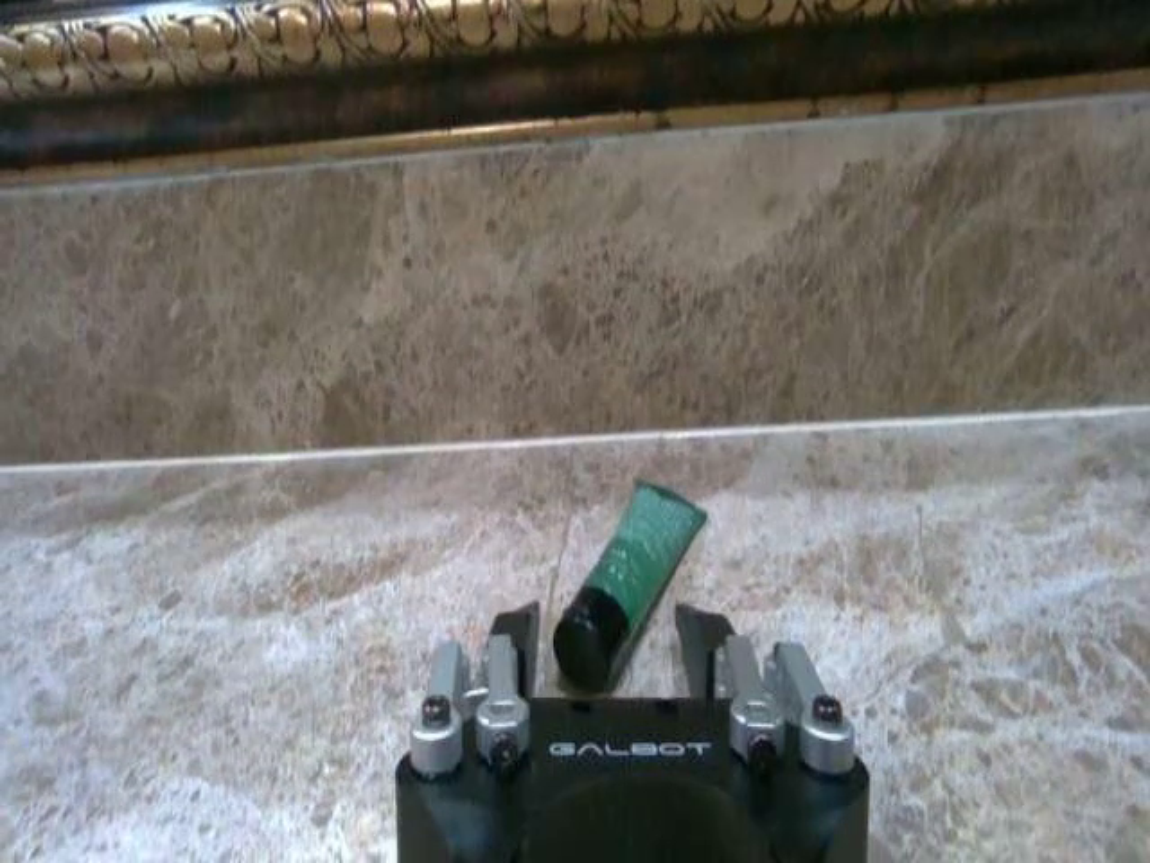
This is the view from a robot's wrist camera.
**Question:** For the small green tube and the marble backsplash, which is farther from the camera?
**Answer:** marble backsplash

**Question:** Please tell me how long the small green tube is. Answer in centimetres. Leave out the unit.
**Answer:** 9.1

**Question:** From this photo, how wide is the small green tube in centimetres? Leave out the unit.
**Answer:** 2.9

